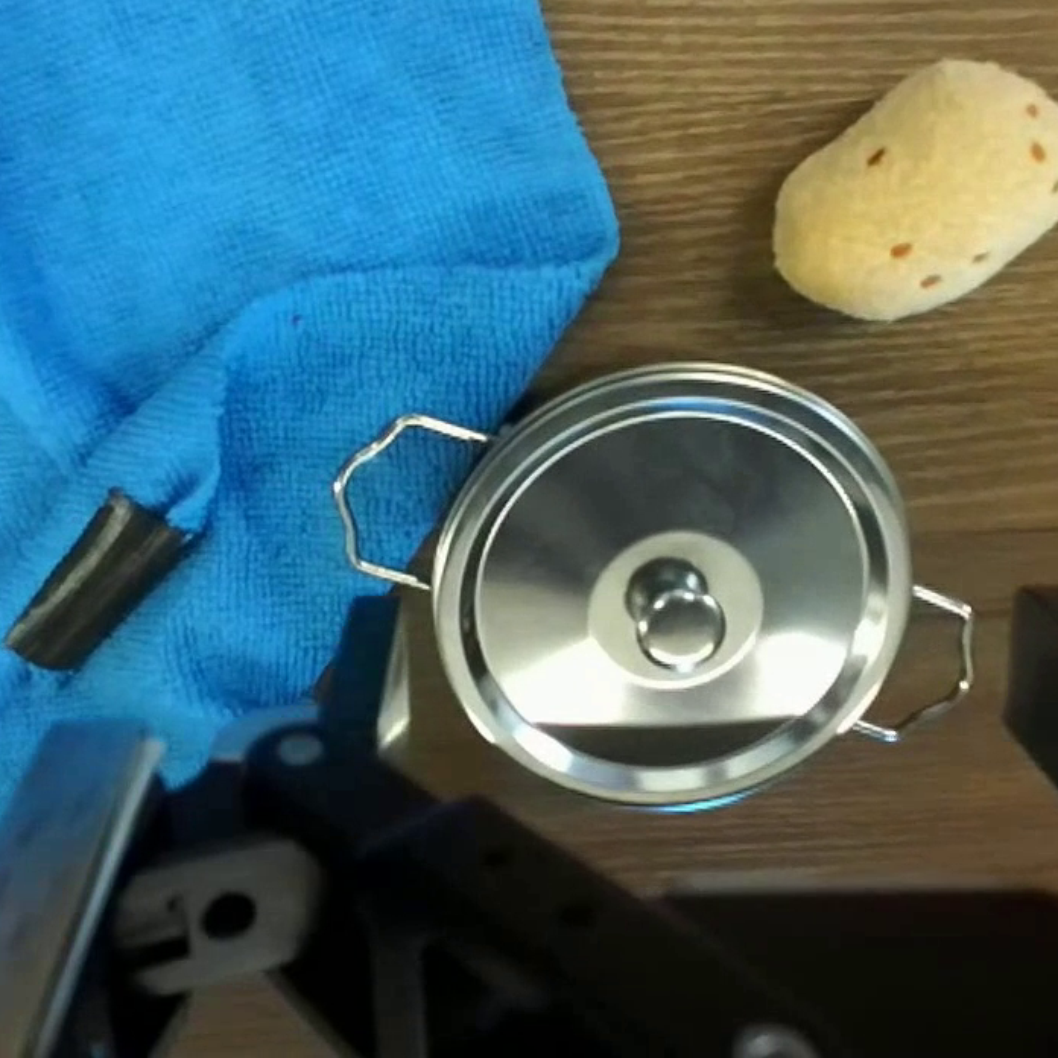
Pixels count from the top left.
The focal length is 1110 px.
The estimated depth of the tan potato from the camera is 8.0 in.
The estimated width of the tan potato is 1.6 in.
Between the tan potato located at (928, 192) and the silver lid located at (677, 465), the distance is 2.7 in.
